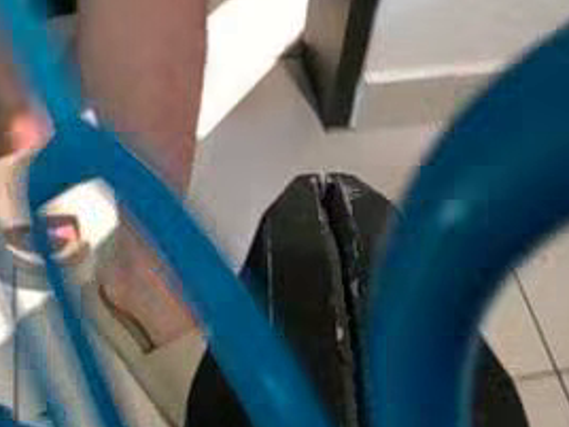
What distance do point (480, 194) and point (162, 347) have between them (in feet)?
2.627

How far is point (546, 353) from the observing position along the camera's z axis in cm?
97.9

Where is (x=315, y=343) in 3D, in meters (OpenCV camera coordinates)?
(0.003, 0.011, 0.074)

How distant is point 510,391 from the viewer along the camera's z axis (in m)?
0.076

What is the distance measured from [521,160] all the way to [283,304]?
1.17 inches

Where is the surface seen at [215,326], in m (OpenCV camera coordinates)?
(-0.006, 0.009, 0.071)

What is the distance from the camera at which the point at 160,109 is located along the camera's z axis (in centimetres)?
75.9

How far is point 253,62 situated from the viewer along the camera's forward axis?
46.24 inches

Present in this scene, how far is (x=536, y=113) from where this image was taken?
0.178 ft

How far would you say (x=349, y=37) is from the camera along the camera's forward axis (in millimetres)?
1010

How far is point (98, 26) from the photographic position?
718 mm

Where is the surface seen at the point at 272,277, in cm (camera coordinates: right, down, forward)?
(-0.1, 0.6, 8.2)

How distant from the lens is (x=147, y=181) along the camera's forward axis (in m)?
0.079

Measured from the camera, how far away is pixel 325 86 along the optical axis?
1106 mm
